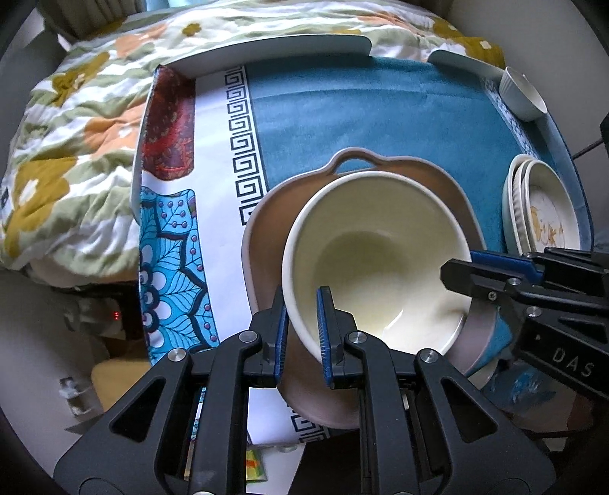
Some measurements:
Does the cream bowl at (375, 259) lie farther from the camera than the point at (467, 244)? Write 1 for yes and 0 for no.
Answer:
1
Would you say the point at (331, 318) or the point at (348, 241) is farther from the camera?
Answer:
the point at (348, 241)
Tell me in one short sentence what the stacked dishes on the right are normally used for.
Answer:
They are used for holding or serving food.
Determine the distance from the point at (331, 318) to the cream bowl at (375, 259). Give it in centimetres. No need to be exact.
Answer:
7 centimeters
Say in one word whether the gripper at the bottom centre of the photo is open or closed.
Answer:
Open
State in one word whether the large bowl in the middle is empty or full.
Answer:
Empty
